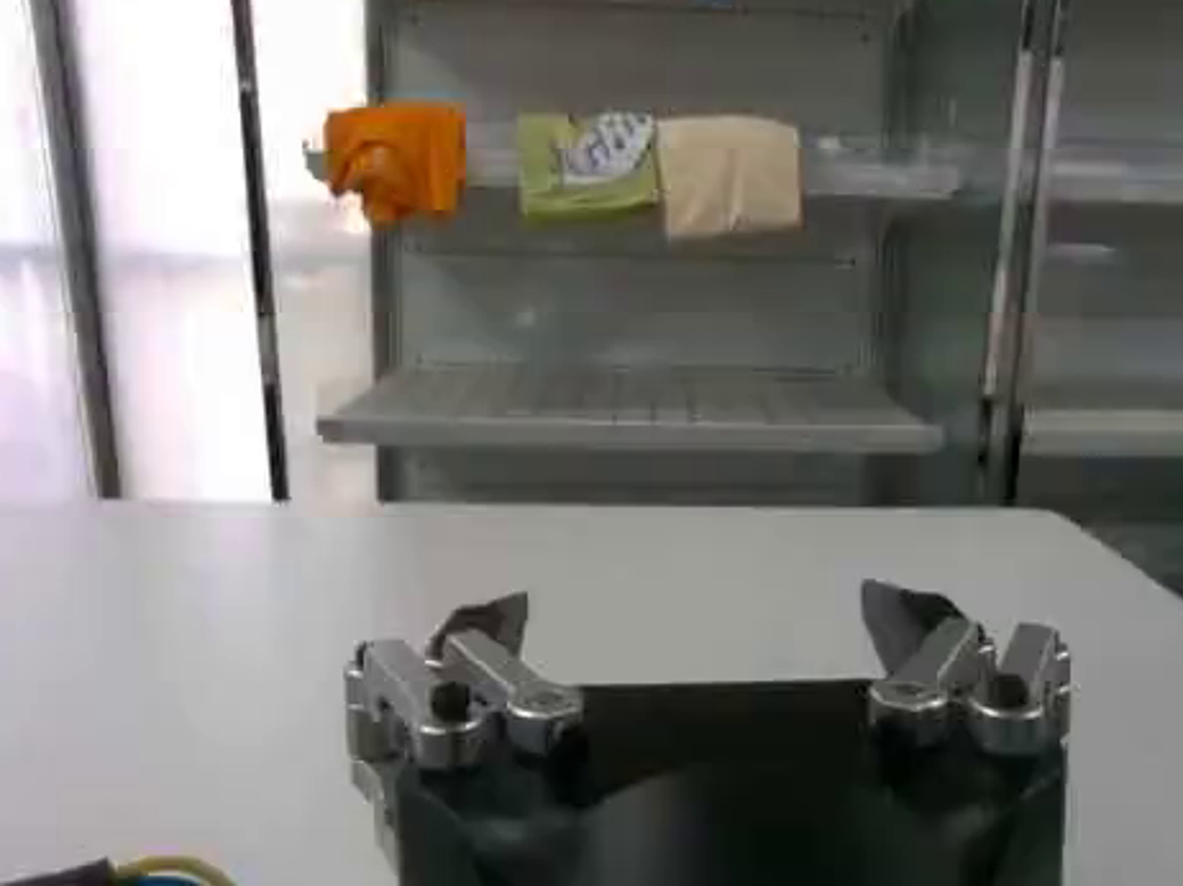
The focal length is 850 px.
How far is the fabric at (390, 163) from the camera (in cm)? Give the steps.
Actual size ≈ 18.4 cm
Edge pixels: (326, 163), (462, 163)
Apparent size = 462 − 326 = 136 px
Depth = focal length × actual size ÷ apparent size = 850 × 18.4 ÷ 136 = 115.0 cm
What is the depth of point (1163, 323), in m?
1.60
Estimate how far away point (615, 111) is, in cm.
152.4
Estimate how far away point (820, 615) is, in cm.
51.1
